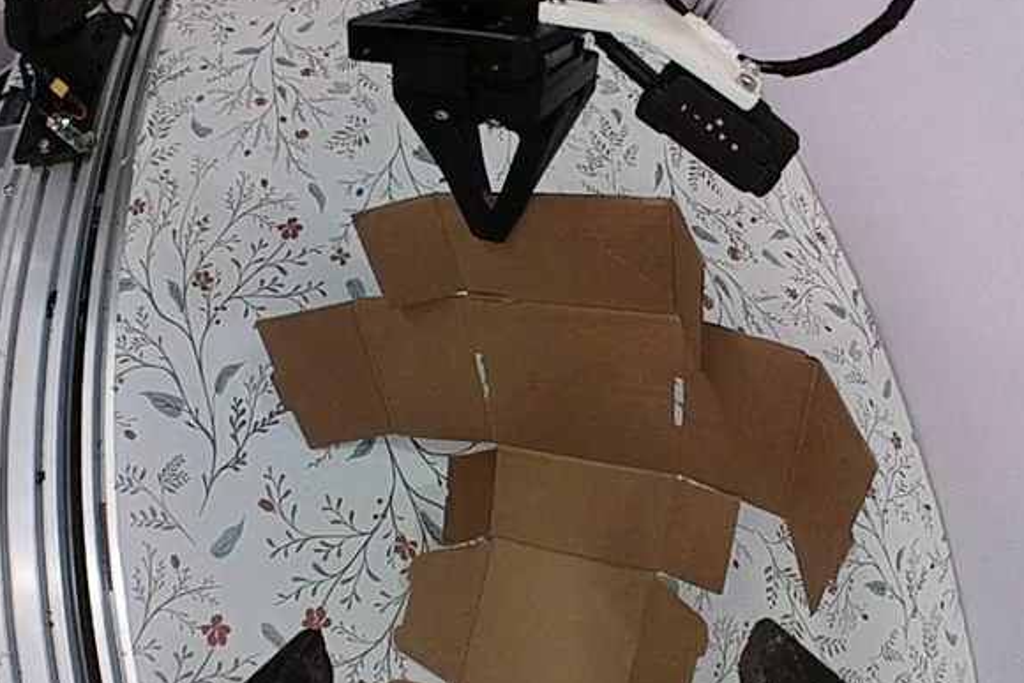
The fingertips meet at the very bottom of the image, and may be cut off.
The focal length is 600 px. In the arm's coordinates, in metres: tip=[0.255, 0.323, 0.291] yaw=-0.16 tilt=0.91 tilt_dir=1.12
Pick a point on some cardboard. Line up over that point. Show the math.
Cardboard: pixel (555, 345)
Spot straight below the gripper: (373, 622)
Offset right in the picture ≈ 0.065 m
Offset up in the picture ≈ 0.131 m
Picture right, in the arm's axes = (cos(yaw), sin(yaw)) = (cos(-0.16), sin(-0.16)) = (0.987, -0.159)
Picture up, in the arm's axes = (-sin(yaw), cos(yaw)) = (0.159, 0.987)
Move = offset right · picture right + offset up · picture up = 0.065 · (0.987, -0.159) + 0.131 · (0.159, 0.987) = (0.085, 0.119) m
New position = tip + move = (0.255, 0.323) + (0.085, 0.119) = (0.340, 0.442) m
Length of the move = √(0.085² + 0.119²) = 0.146 m
Lined up before moving (within 0.02 m)? 0.146 ≥ 0.02, so no
